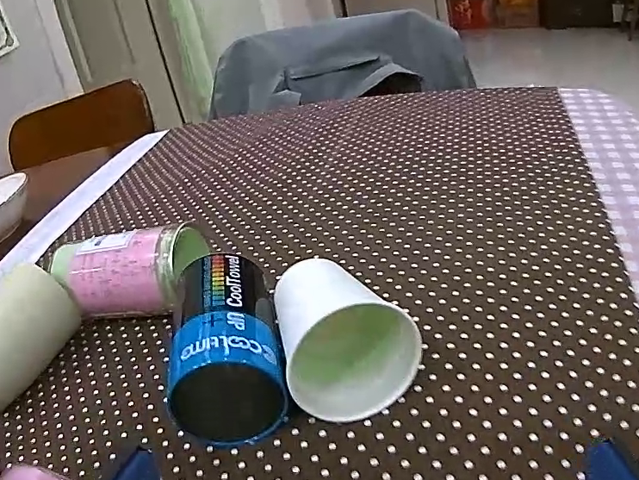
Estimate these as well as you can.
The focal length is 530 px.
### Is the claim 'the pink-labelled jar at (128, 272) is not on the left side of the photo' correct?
no

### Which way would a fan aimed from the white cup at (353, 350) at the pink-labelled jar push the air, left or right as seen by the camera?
left

